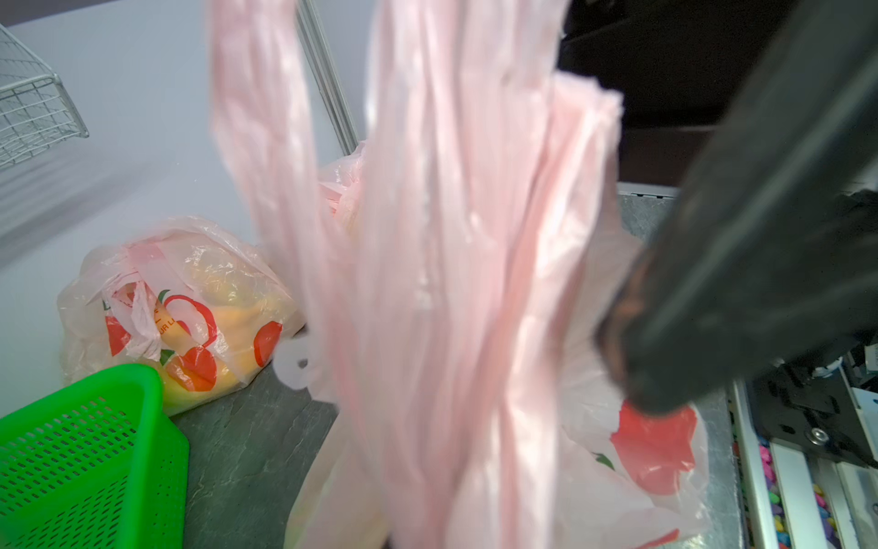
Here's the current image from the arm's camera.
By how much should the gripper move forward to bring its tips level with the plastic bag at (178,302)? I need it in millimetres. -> 219 millimetres forward.
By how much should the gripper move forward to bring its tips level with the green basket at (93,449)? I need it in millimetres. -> 142 millimetres forward.
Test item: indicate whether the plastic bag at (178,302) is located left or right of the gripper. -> Left, that's it.
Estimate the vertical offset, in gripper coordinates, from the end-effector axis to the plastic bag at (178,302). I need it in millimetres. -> The gripper should go 89 millimetres down.
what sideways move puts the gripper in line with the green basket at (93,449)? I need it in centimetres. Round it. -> From here, 36 centimetres to the left.
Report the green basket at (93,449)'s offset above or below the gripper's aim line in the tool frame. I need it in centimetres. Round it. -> You'd move 21 centimetres down.
